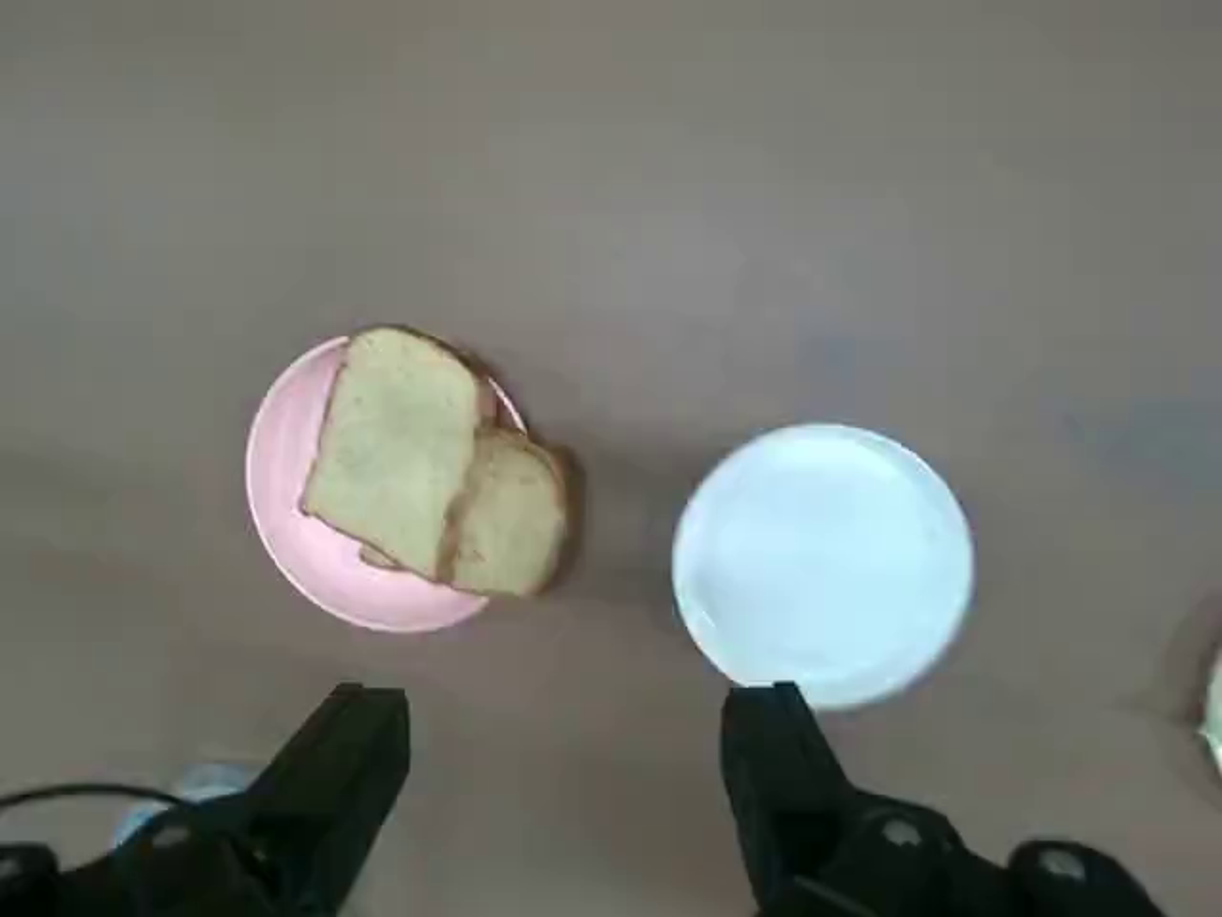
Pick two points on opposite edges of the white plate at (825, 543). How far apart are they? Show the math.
True size: about 18.9 cm
Edges: (682, 519), (967, 607)
Size in the image = sqrt((967 - 682)^2 + (607 - 519)^2) = 298 px
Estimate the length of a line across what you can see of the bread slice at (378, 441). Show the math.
True size: about 9.8 cm
Edges: (322, 425), (469, 469)
Size in the image = sqrt((469 - 322)^2 + (469 - 425)^2) = 153 px
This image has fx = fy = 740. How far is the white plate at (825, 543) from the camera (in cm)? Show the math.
Depth = focal length * true size / size in the image = 740 * 18.9 / 298 = 46.9 cm
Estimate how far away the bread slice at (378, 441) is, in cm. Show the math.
Depth = focal length * true size / size in the image = 740 * 9.8 / 153 = 47.4 cm
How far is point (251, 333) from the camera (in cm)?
50.4
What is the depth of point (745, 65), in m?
0.45
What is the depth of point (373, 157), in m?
0.48
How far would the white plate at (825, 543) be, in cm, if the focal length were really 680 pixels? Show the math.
Depth = focal length * true size / size in the image = 680 * 18.9 / 298 = 43.1 cm
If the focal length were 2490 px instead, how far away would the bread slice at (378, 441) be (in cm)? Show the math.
Depth = focal length * true size / size in the image = 2490 * 9.8 / 153 = 159.5 cm
